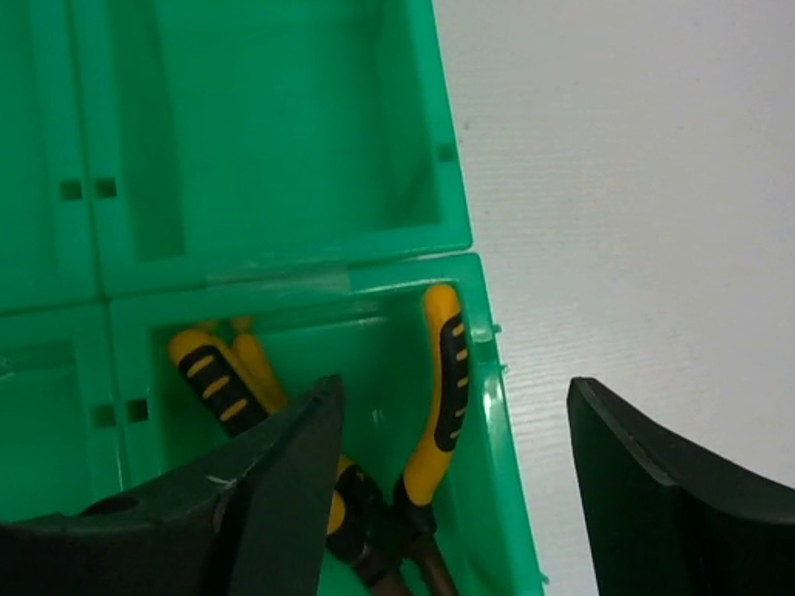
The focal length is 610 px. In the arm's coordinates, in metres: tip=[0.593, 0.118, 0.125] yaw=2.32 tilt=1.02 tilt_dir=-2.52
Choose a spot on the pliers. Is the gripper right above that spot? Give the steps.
Pliers: at (374, 535)
Going straight down, the gripper lands at: (403, 395)
Gap right in the picture ≈ -0.014 m
Gap up in the picture ≈ -0.051 m
Picture right, in the arm's axes = (cos(yaw), sin(yaw)) = (cos(2.32), sin(2.32)) = (-0.681, 0.732)
Picture up, in the arm's axes = (-sin(yaw), cos(yaw)) = (-0.732, -0.681)
Move = gap right × picture right + gap up × picture up = -0.014 × (-0.681, 0.732) + (-0.051) × (-0.732, -0.681) = (0.047, 0.024) m
Target = tip + move = (0.593, 0.118) + (0.047, 0.024) = (0.640, 0.142) m
Distance to move = √(0.047² + 0.024²) = 0.053 m
Lined up (within 0.02 m)? 0.053 ≥ 0.02, so no
